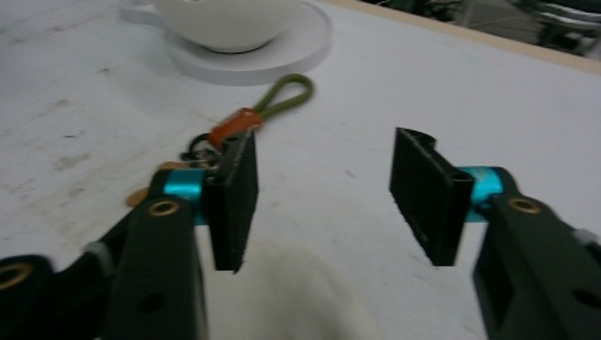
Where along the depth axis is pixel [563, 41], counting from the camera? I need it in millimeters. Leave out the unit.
1553
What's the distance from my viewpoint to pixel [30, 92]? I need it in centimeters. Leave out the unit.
26.2
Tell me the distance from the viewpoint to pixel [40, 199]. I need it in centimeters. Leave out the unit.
19.1
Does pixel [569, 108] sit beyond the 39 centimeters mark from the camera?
no
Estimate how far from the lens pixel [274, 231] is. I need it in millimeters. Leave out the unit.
176
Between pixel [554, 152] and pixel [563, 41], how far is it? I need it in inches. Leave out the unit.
73.9
